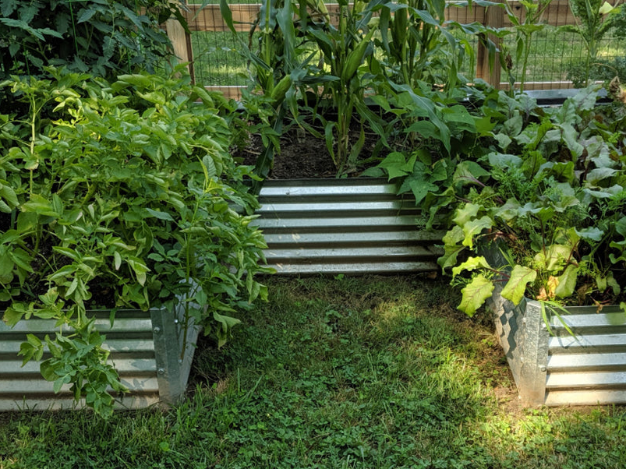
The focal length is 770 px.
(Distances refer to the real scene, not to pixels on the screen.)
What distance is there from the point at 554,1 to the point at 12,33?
318 cm

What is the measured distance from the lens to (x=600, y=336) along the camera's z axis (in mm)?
2469

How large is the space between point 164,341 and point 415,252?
1.26 meters

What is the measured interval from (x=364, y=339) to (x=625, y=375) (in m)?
0.92

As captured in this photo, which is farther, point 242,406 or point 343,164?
point 343,164

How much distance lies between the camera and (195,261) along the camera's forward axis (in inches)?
96.6

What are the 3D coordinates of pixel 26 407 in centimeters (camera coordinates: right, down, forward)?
(-92, 56, 253)

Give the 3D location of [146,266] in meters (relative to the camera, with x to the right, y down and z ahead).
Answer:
(-0.50, 0.09, 2.33)

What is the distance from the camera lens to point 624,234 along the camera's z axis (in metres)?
2.53

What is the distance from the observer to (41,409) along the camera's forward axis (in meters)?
2.54

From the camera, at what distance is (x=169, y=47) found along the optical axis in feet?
11.4

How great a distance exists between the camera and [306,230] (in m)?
3.24

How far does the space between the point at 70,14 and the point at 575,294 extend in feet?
7.14

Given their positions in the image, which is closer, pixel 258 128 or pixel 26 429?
pixel 26 429

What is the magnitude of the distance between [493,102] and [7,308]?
2.14 metres

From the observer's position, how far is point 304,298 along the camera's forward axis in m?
3.14

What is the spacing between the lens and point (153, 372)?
97.4 inches

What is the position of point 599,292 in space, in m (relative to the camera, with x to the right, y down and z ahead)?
(0.98, 0.20, 2.62)

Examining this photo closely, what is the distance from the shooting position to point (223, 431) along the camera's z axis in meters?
2.45

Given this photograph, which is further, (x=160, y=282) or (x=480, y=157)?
(x=480, y=157)

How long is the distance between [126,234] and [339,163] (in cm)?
131
